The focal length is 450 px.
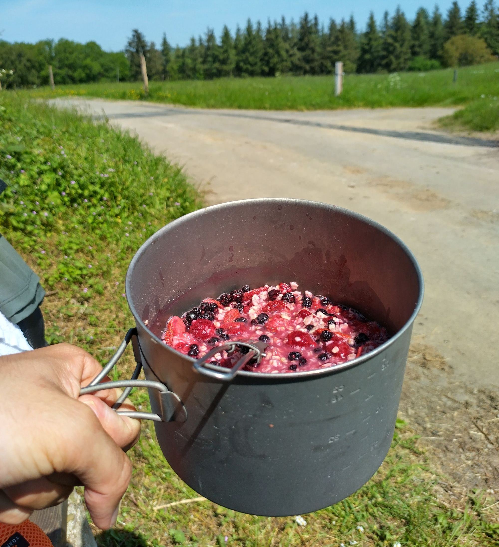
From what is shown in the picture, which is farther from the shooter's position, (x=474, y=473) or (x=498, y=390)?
(x=498, y=390)

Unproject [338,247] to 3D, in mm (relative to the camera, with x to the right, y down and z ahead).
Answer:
(413, -121, 2062)

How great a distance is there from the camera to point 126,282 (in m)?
1.39

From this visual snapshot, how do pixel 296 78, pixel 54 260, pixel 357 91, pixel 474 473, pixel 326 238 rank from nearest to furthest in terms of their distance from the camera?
1. pixel 326 238
2. pixel 474 473
3. pixel 54 260
4. pixel 357 91
5. pixel 296 78

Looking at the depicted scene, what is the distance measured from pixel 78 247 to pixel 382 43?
77.7 m

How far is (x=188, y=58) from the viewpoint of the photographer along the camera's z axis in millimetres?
69875

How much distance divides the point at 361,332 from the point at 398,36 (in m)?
78.8

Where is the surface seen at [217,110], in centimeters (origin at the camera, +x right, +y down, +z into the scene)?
(-103, -523, 1438)

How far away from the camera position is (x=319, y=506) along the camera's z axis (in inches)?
54.5

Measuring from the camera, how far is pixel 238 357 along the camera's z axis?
5.49ft

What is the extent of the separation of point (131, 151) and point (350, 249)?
15.9 ft

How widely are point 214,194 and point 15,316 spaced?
428 cm

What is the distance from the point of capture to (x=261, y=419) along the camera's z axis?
3.77 ft

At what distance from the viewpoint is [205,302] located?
232cm

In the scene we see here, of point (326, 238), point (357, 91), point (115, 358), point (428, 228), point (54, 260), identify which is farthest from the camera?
point (357, 91)

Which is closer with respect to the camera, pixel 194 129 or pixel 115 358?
pixel 115 358

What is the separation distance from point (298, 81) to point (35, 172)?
21.3 meters

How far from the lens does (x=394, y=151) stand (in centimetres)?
835

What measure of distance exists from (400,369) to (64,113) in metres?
7.86

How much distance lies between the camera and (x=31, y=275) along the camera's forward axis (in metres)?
2.36

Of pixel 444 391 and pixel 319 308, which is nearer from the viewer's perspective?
pixel 319 308

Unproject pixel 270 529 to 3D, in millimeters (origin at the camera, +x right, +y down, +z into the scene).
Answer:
(110, 1366, 2387)

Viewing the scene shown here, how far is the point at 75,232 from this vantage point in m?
4.67
